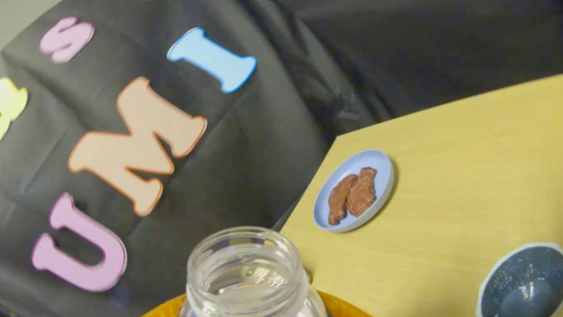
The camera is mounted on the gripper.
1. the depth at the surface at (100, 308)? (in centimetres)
51.9
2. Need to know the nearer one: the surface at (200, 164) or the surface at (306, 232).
surface at (306, 232)
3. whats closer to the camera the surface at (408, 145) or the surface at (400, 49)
surface at (408, 145)
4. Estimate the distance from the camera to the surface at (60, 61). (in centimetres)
61.1
